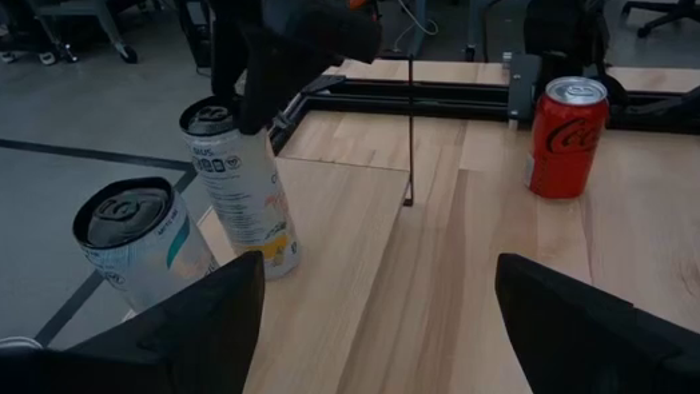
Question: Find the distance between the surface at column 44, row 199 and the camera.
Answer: 212.5 centimeters.

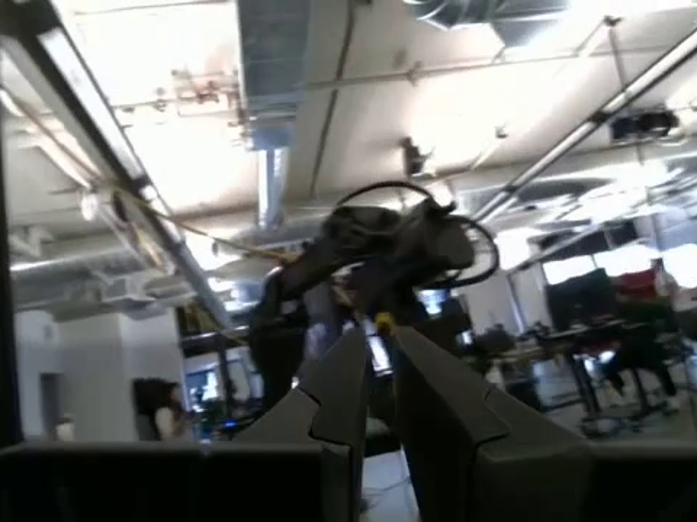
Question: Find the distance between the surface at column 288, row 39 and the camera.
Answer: 230.1 centimeters.

